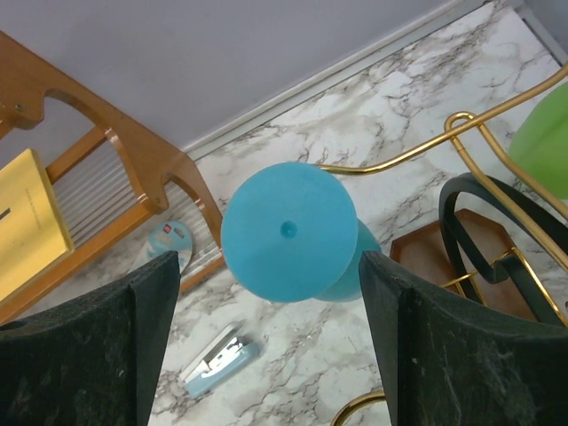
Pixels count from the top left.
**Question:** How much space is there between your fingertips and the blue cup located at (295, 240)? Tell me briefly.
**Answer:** roughly 3.6 cm

